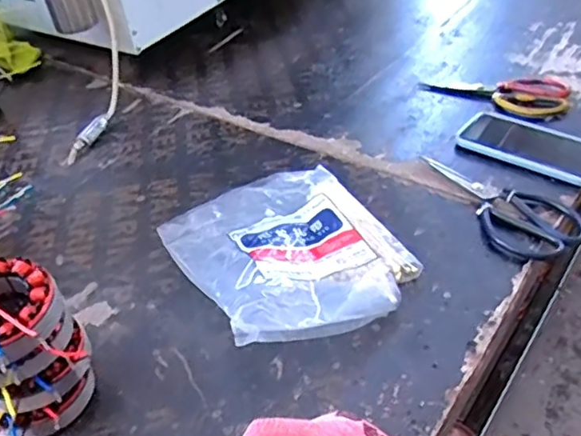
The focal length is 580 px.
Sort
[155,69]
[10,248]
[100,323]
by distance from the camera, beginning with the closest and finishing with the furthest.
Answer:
[100,323], [10,248], [155,69]

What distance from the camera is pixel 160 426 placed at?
453 mm

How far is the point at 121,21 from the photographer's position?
2.806 feet

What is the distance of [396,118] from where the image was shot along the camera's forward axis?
30.66 inches

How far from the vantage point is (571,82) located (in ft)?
2.611

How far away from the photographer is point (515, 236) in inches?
22.71

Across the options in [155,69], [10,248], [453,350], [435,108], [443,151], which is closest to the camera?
[453,350]

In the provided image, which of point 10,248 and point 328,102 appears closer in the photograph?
point 10,248

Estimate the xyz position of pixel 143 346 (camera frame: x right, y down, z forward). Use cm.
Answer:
(-13.3, 11.7, 51.7)

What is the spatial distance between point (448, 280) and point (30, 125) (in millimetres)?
632

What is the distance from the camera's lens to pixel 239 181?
70.8 centimetres

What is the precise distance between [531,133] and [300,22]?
1.648ft

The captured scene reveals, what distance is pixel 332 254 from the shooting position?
55.6cm

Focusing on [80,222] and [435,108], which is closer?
[80,222]

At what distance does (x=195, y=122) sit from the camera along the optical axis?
0.801 metres

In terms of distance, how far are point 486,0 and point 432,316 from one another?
783mm

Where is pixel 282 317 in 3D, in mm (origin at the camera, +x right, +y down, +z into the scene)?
(-7, 80, 460)

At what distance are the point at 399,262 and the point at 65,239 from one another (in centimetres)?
36.5

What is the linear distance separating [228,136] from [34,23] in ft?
1.508

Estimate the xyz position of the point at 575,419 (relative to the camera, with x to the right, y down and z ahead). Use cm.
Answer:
(50.1, 35.5, 99.8)

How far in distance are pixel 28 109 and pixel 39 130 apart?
8.5cm

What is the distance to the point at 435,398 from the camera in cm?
44.6

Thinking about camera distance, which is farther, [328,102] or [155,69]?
[155,69]
